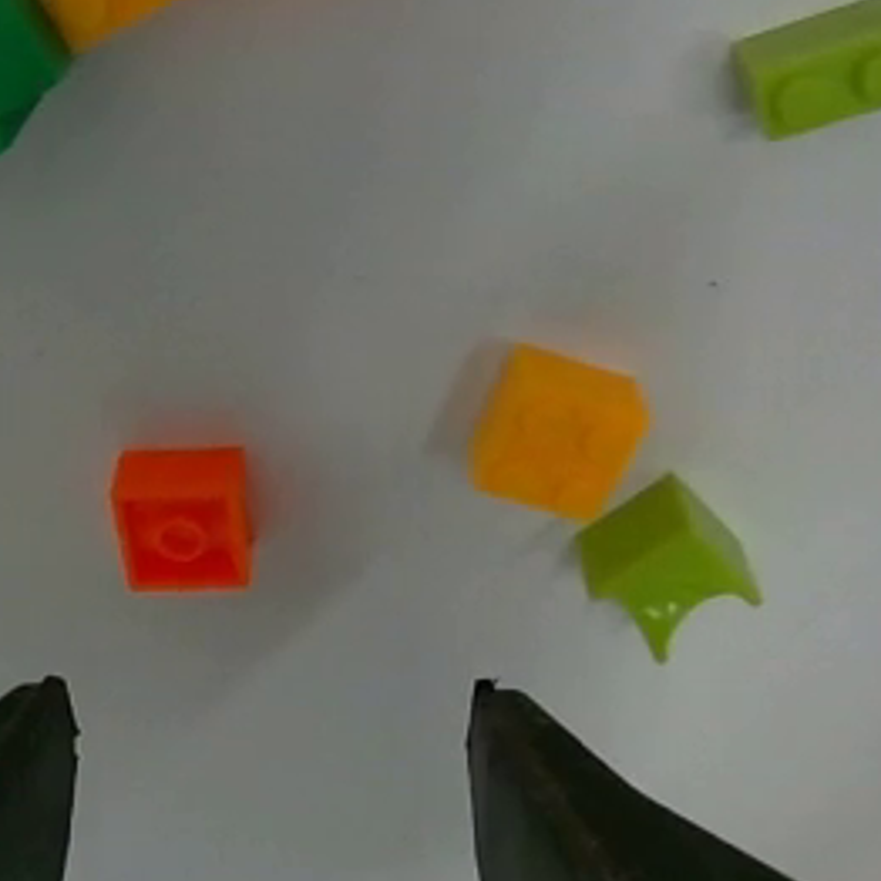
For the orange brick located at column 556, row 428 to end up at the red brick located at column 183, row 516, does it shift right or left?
left
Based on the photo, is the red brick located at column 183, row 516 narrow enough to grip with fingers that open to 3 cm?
yes
